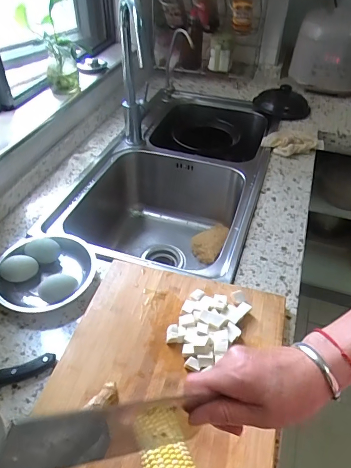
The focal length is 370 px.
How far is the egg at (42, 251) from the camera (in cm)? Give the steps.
Edges: (24, 251), (60, 251)
Physical size ≈ 6.4 cm
Apparent size = 60 - 24 = 36 px
Depth = focal length × physical size / apparent size = 370 × 6.4 / 36 = 65.8 cm
